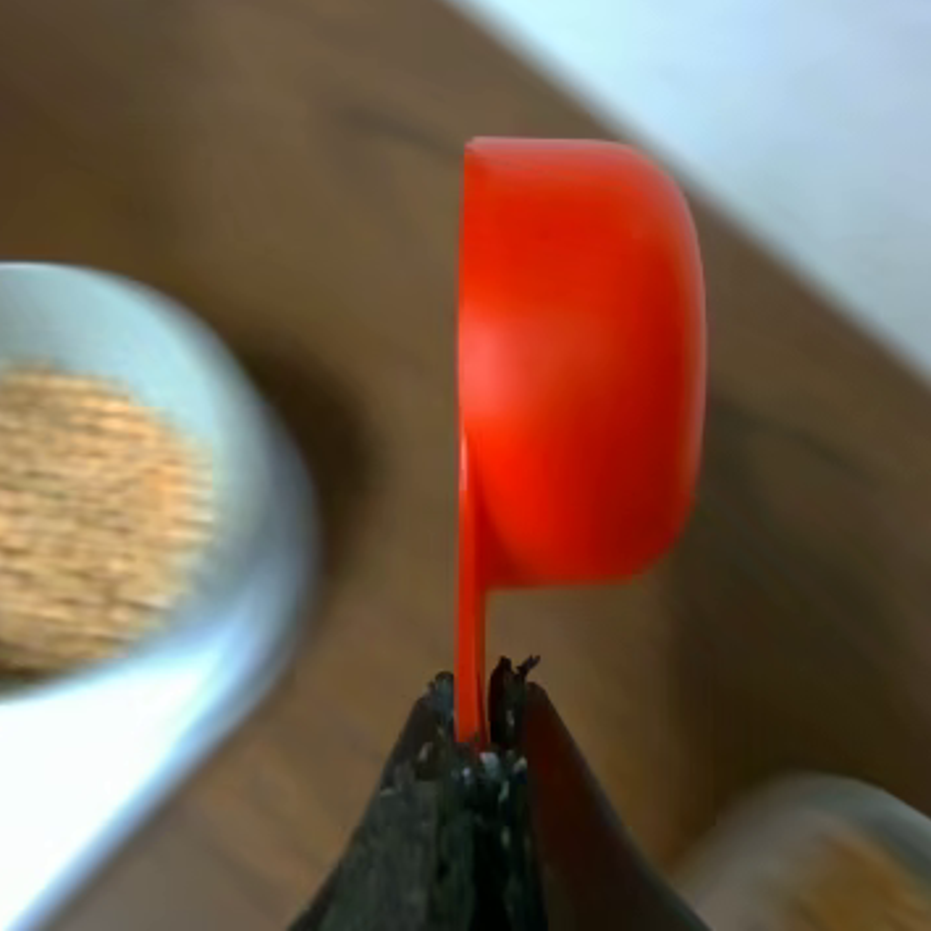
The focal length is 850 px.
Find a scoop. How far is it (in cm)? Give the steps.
Position in the image: (578, 237)
Endpoints: (459, 440), (698, 441)
Size in pixels = sqrt((698 - 459)^2 + (441 - 440)^2) = 239 px
Real size: about 2.8 cm
Depth = focal length * real size / size in pixels = 850 * 2.8 / 239 = 10.0 cm
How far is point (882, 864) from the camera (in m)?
0.253
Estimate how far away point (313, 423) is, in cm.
33.0
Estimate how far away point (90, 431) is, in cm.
26.1
